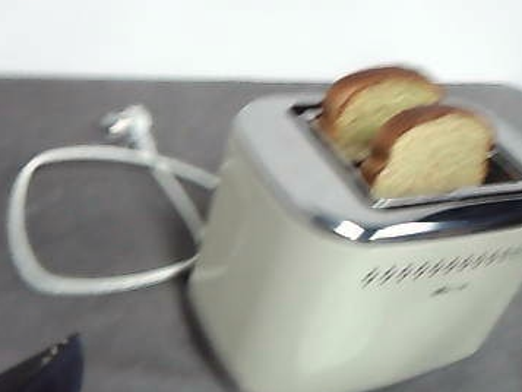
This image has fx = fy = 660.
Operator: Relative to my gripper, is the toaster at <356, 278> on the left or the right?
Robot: Right.
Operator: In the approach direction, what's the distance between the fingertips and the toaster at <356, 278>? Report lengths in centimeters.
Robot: ~24.9 centimeters.
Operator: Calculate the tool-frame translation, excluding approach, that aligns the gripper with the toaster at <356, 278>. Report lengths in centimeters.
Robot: 2.8 centimeters to the right and 10.1 centimeters down.
